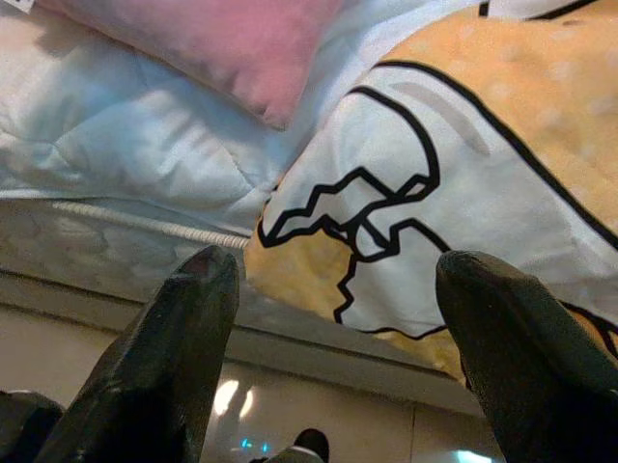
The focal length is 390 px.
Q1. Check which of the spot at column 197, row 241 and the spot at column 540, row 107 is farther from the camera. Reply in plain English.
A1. The spot at column 197, row 241 is further away.

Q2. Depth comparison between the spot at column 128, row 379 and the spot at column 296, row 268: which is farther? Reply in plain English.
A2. The spot at column 296, row 268 is the more distant one.

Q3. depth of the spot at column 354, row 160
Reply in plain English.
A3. 24.5 cm.

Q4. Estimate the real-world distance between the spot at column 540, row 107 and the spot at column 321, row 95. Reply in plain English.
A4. approx 13.1 cm

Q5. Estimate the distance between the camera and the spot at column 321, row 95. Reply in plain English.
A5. Around 25.8 cm.

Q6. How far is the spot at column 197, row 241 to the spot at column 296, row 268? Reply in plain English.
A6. 10.5 cm or so.

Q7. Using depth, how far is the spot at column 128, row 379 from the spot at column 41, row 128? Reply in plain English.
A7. They're about 30.5 cm apart.

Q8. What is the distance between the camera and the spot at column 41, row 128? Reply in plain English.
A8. The camera is 28.9 cm from the spot at column 41, row 128.

